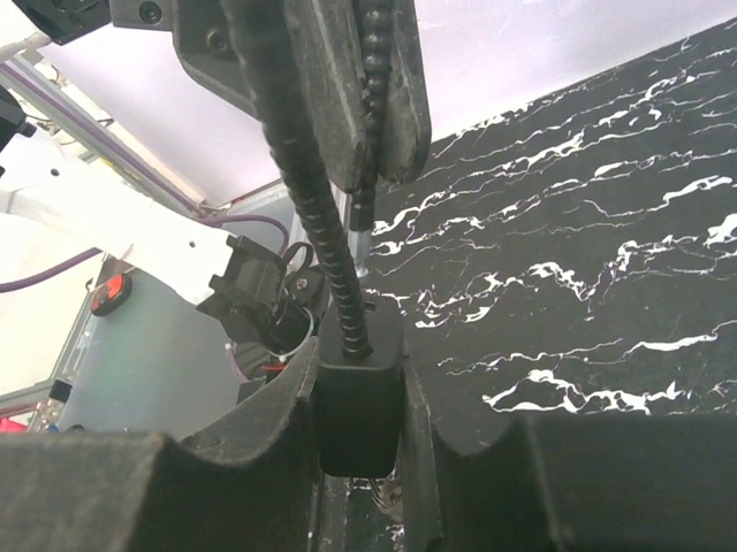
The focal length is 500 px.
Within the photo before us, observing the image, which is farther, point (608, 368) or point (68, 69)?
point (68, 69)

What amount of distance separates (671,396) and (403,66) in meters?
0.359

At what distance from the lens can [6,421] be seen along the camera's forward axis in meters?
0.833

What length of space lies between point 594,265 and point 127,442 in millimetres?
465

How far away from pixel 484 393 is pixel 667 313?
159 millimetres

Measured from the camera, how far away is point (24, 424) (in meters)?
0.816

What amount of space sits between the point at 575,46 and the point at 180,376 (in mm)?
658

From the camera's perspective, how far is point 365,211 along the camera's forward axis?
0.105 meters

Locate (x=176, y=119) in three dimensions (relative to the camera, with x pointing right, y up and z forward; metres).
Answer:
(-0.280, 0.229, 0.729)

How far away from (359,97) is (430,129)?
0.049 feet

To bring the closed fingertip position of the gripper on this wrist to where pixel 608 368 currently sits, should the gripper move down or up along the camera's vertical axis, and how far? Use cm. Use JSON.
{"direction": "down", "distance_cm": 5.2}

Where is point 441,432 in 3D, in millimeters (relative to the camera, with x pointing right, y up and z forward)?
(11, -24, 74)

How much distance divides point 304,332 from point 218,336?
0.173 m

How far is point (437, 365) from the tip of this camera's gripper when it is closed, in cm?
33.6

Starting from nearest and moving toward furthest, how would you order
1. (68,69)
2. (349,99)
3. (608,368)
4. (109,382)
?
(349,99), (608,368), (68,69), (109,382)

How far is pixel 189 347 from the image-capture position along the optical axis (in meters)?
0.690

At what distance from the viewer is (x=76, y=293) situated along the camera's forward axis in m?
0.982

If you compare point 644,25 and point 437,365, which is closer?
point 437,365

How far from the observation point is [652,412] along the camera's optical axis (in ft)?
1.166

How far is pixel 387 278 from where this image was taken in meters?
0.567

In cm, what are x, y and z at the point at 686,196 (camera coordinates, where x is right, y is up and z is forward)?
(27.9, 7.0, 43.3)

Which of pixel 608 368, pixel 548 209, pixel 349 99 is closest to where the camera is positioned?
pixel 349 99

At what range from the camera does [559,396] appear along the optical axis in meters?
0.396

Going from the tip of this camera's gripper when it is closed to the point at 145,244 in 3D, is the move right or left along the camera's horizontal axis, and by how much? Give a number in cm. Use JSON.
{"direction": "left", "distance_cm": 19.5}

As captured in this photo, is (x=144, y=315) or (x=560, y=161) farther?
(x=144, y=315)

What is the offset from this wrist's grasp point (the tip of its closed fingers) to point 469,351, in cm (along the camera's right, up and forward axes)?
(9.5, -4.9, 31.3)

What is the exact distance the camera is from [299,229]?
2.311 feet
